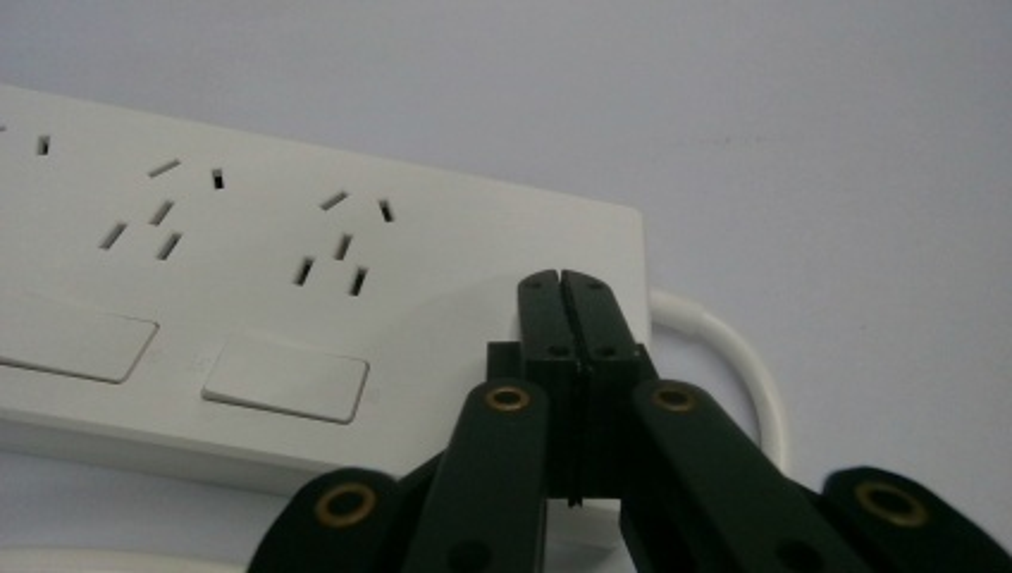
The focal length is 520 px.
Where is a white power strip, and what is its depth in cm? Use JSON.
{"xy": [258, 282], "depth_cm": 11.6}
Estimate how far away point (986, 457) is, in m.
0.145
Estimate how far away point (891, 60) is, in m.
0.280
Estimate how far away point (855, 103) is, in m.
0.248
